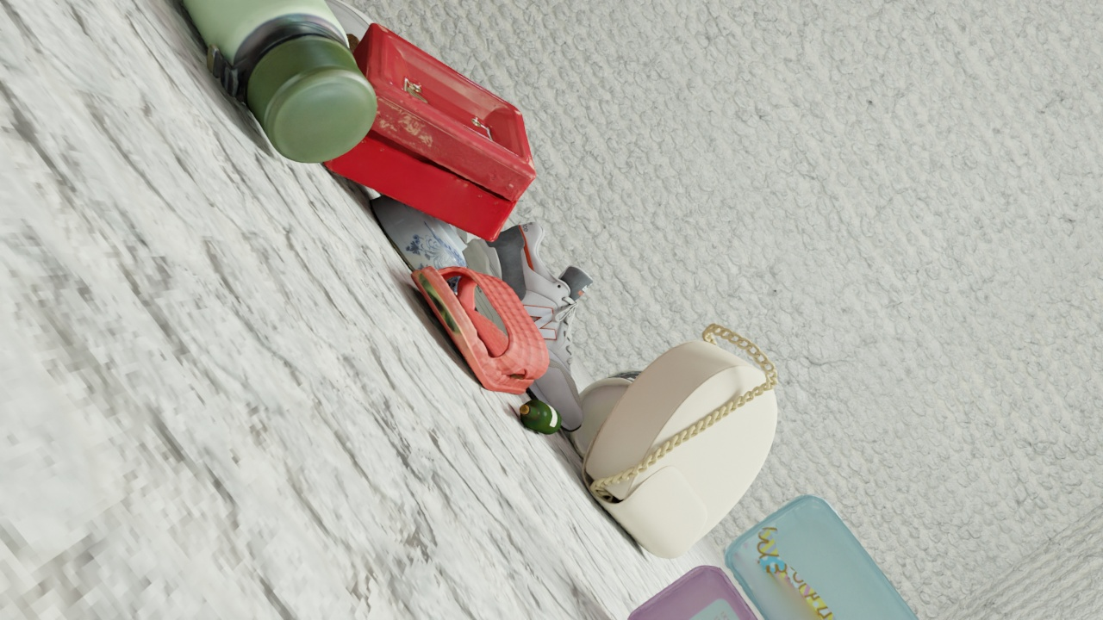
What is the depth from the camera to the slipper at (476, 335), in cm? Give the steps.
Opposite edges: (433, 267), (519, 394)
Real size across the view: about 12.8 cm
Size in pixels = sqrt((519 - 433)^2 + (394 - 267)^2) = 153 px
Focal length: about 790 px
Distance from the camera = focal length * real size / size in pixels = 790 * 12.8 / 153 = 66.1 cm
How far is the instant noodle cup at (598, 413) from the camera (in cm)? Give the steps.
Opposite edges: (638, 370), (581, 457)
Real size across the view: about 12.1 cm
Size in pixels = sqrt((638 - 581)^2 + (457 - 370)^2) = 104 px
Distance from the camera = focal length * real size / size in pixels = 790 * 12.1 / 104 = 91.9 cm
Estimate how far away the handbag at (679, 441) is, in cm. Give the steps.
Opposite edges: (759, 349), (602, 508)
Real size across the view: about 22.8 cm
Size in pixels = sqrt((759 - 602)^2 + (508 - 349)^2) = 223 px
Distance from the camera = focal length * real size / size in pixels = 790 * 22.8 / 223 = 80.8 cm
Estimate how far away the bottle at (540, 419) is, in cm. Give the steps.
Opposite edges: (519, 418), (560, 418)
Real size across the view: about 3.5 cm
Size in pixels = 560 - 519 = 41 px
Distance from the camera = focal length * real size / size in pixels = 790 * 3.5 / 41 = 67.4 cm
